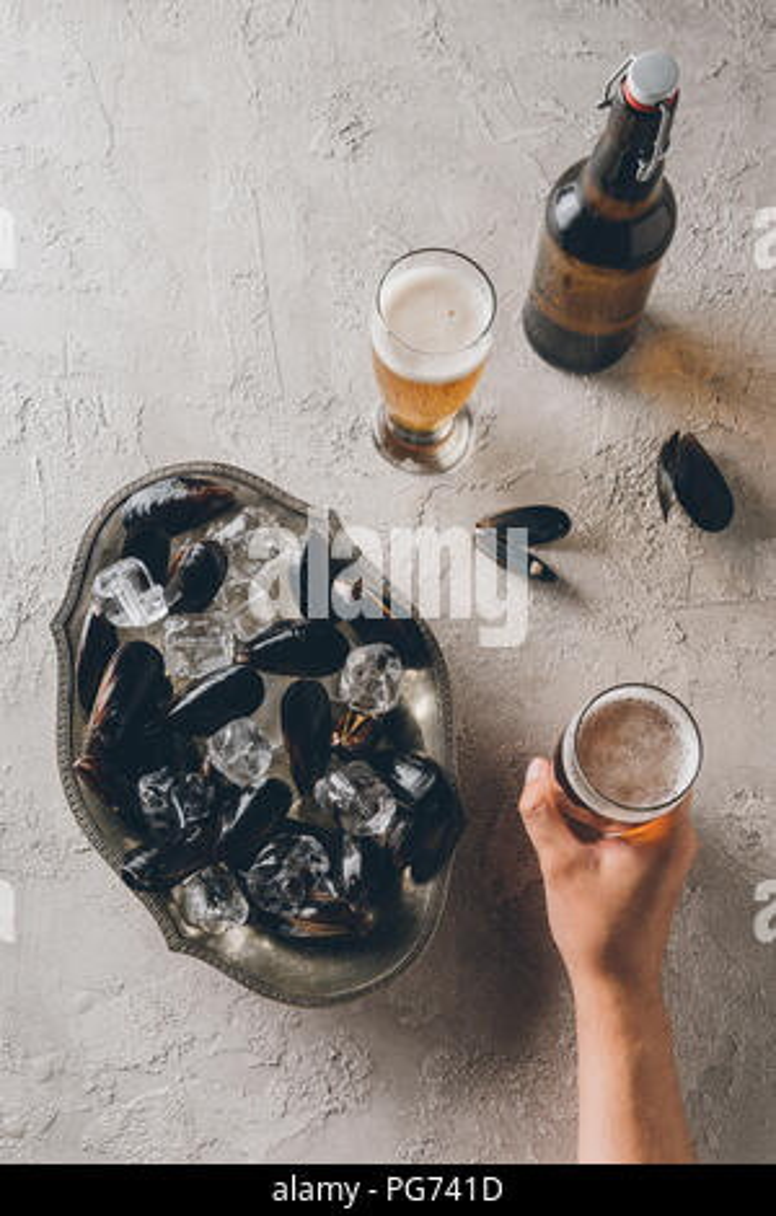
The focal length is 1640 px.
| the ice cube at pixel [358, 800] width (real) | 0.04 meters |
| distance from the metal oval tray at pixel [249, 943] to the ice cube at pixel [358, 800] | 0.11 meters |
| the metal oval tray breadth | 0.22 meters |
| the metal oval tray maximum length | 0.33 meters |
